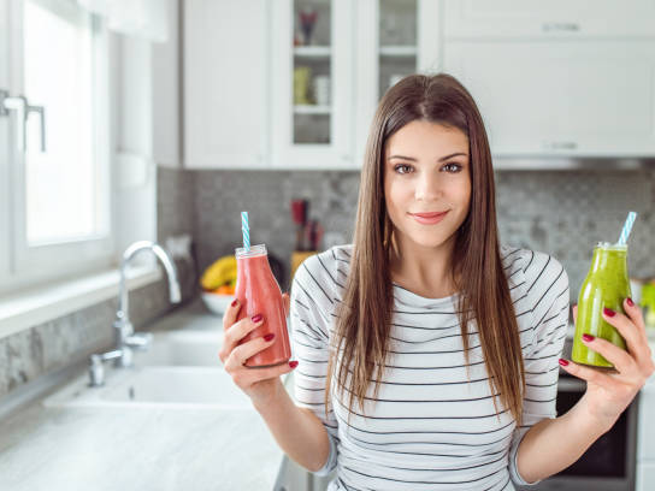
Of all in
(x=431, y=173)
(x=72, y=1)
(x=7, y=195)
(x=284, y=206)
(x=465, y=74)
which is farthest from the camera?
(x=284, y=206)

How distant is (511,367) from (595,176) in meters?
1.92

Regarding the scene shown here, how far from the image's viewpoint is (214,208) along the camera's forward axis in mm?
2825

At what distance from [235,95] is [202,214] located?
0.62 meters

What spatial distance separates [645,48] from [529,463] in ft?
6.03

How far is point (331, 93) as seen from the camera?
8.00 feet

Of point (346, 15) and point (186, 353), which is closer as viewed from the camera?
point (186, 353)

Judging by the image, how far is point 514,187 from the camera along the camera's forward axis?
2729 mm

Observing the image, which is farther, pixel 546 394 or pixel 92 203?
pixel 92 203

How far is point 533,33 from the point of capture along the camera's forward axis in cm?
231

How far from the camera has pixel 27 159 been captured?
1.65 meters

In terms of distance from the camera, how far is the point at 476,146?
1019 millimetres

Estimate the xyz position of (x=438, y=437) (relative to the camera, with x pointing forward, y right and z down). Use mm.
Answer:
(1037, 187, 322)

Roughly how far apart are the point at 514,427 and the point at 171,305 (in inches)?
65.9

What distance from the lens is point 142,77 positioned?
2.20 metres

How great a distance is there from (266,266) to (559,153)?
6.00ft

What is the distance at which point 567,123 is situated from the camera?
7.70ft

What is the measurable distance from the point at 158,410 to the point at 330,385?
1.58 ft

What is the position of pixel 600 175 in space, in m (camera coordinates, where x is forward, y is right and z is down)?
(2.70, 1.19, -0.31)

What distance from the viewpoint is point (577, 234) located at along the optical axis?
272 centimetres

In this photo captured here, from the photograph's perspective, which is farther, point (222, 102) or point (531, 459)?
point (222, 102)

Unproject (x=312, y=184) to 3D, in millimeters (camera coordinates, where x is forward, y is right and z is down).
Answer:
(2810, -68, -275)

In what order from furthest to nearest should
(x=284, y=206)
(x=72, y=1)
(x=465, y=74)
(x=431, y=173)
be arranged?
(x=284, y=206)
(x=465, y=74)
(x=72, y=1)
(x=431, y=173)
